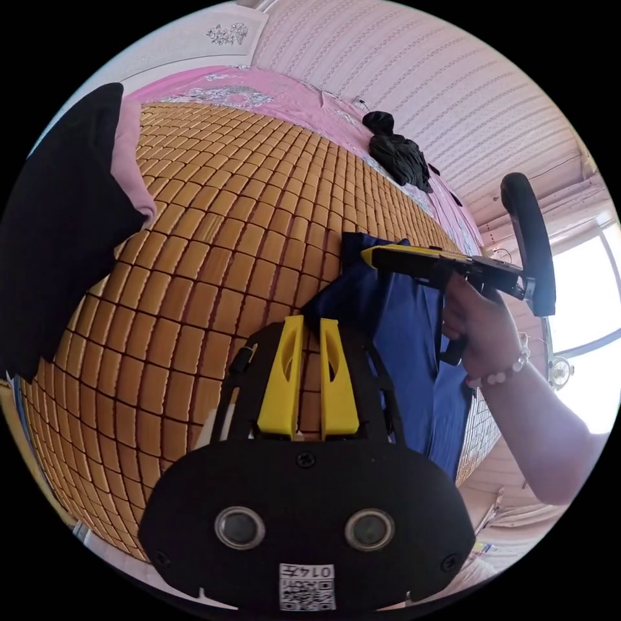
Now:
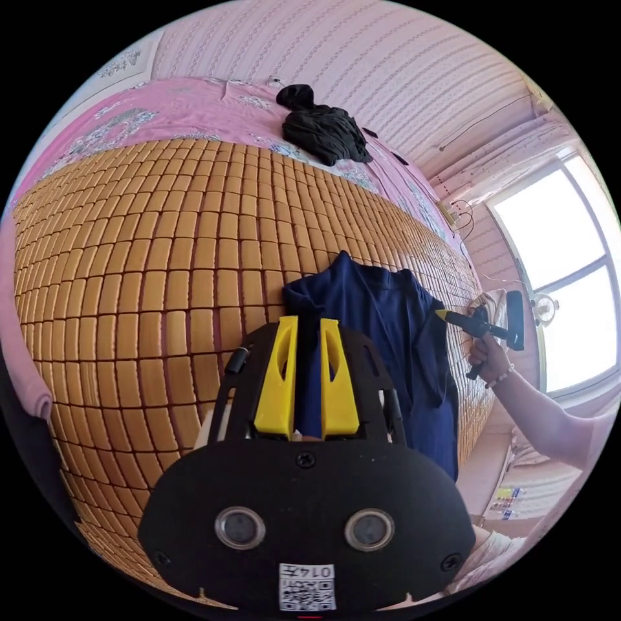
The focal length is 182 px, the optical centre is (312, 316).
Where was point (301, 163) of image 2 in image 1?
[381, 176]
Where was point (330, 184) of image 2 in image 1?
[398, 197]
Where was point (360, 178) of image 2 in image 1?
[421, 202]
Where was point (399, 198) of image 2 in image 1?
[449, 228]
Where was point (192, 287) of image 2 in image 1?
[313, 213]
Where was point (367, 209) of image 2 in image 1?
[423, 224]
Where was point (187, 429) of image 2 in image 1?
[282, 291]
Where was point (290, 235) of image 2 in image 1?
[373, 216]
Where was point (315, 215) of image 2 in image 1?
[388, 212]
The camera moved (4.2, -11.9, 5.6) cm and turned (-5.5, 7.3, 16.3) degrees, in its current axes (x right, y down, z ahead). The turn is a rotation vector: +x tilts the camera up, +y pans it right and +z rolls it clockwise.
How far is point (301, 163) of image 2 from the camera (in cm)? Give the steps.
Same point in image 1: (381, 176)
Lens distortion: too large to triangulate
Estimated depth ≈ 28.4 cm
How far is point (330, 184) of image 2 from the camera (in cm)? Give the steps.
Same point in image 1: (398, 197)
Lens distortion: too large to triangulate
Estimated depth ≈ 30.5 cm
